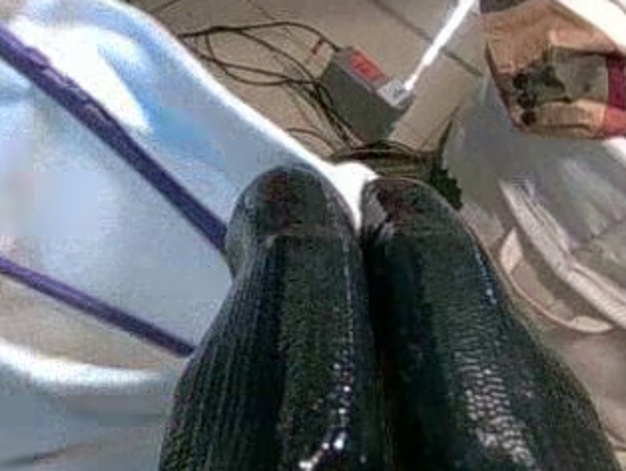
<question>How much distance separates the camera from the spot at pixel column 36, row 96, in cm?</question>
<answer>~16.8 cm</answer>
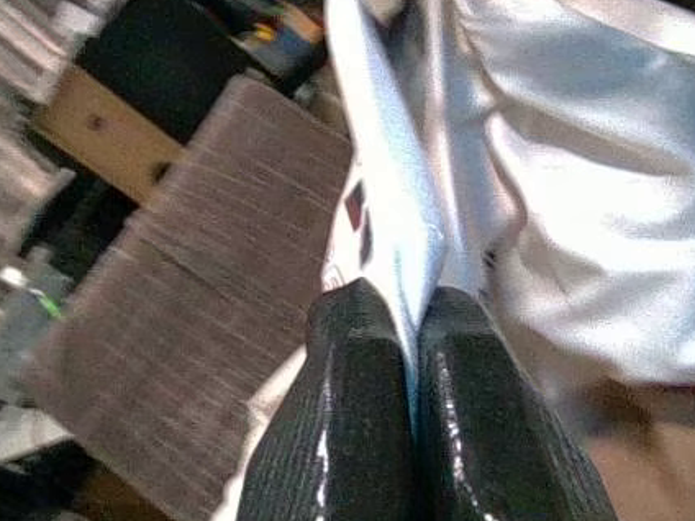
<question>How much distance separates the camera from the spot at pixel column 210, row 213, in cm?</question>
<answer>~60.0 cm</answer>
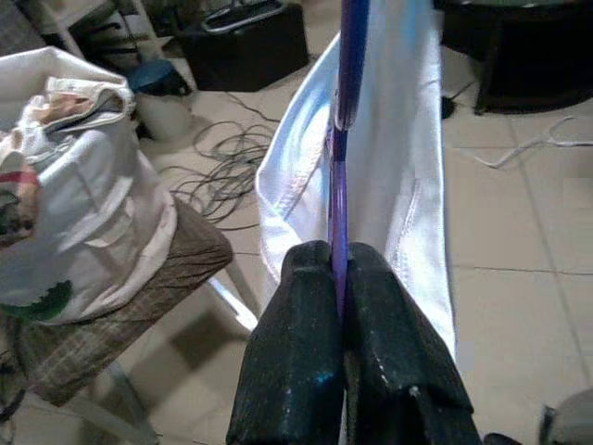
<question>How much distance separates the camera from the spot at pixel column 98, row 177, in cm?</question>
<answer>~54.1 cm</answer>
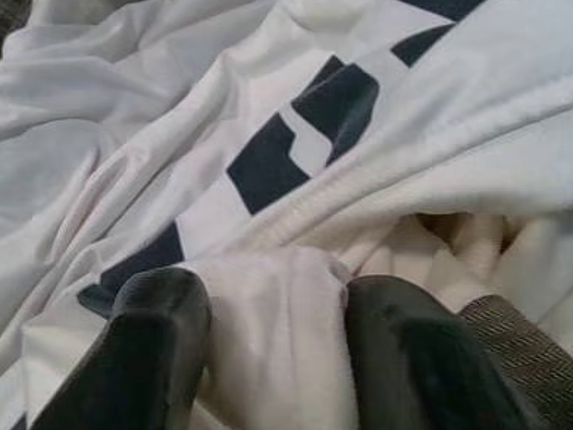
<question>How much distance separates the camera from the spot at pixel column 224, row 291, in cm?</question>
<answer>~10.9 cm</answer>
